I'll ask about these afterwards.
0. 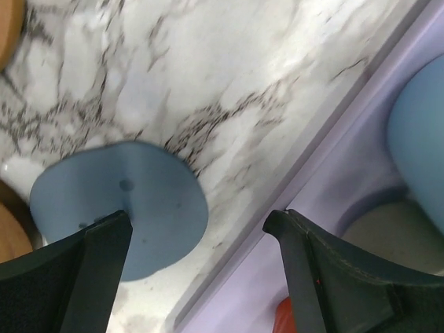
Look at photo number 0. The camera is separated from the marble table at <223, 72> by 4.9 in.
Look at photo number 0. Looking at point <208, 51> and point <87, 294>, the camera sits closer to point <87, 294>.
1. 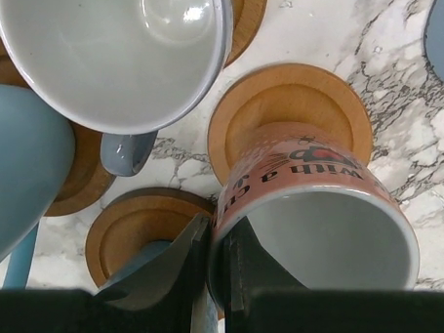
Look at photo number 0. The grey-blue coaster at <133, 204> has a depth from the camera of 5.8 in.
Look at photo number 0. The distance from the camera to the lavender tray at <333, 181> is 6.1 in.
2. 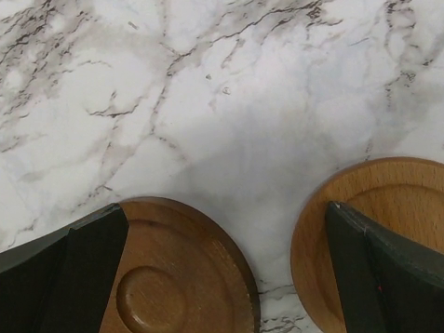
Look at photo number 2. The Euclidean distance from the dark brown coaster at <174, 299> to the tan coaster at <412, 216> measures 4.7 in.
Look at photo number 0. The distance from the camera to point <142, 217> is 6.0 in.
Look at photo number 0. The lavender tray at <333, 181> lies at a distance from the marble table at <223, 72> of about 3.1 in.
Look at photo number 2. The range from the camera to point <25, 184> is 8.4 in.
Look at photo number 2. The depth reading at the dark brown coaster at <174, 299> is 7.3 in.
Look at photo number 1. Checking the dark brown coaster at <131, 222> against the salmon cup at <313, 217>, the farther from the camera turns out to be the dark brown coaster.
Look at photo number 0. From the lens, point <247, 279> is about 7.3 in away.
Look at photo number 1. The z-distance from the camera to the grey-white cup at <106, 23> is 6.2 in.
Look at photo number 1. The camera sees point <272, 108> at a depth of 8.0 in.
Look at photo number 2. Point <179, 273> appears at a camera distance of 7.0 in.
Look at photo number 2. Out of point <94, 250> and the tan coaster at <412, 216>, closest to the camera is point <94, 250>.
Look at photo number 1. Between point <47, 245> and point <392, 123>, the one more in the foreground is point <392, 123>.
